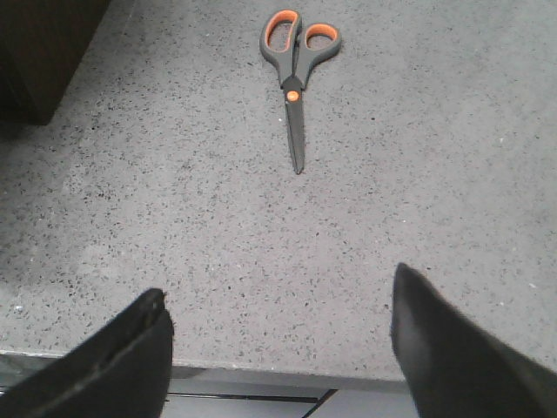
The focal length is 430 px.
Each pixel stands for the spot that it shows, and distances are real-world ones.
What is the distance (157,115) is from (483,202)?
0.27m

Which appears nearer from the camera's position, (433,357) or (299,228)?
(433,357)

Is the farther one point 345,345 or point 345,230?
point 345,230

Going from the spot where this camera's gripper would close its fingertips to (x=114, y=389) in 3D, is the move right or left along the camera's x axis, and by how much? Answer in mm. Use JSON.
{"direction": "left", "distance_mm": 33}

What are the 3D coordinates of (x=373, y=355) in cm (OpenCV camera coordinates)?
(6.0, 9.6, 26.4)

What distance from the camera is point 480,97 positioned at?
40.8cm

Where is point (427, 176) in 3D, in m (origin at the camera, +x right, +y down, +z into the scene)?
(0.123, -0.018, 0.347)

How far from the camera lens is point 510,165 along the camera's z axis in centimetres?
36.2

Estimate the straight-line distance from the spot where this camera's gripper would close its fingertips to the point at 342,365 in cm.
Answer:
16.2

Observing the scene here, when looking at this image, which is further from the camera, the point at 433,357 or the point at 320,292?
the point at 320,292

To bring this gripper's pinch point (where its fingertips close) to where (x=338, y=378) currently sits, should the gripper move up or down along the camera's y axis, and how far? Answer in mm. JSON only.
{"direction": "down", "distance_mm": 75}

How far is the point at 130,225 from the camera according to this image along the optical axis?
0.975 feet

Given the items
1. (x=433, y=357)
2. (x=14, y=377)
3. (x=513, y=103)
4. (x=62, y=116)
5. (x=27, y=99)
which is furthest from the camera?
(x=513, y=103)

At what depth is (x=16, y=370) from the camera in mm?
257

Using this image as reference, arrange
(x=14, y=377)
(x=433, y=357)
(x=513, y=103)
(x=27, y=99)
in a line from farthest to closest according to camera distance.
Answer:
(x=513, y=103)
(x=27, y=99)
(x=14, y=377)
(x=433, y=357)

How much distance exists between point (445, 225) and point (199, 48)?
0.27 metres

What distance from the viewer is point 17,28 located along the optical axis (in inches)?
11.18

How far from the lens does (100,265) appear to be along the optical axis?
28.0cm

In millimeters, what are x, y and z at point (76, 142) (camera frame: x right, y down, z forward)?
(-154, -43, 332)

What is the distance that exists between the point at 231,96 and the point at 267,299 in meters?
0.19

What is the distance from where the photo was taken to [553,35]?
1.570 feet

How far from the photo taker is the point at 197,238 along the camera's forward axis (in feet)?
0.97

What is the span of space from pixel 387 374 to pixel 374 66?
285mm

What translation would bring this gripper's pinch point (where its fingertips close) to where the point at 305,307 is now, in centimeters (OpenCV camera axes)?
(1.6, 3.8, 16.0)

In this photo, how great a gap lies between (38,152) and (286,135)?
0.19 metres

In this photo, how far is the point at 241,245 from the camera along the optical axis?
0.975 ft
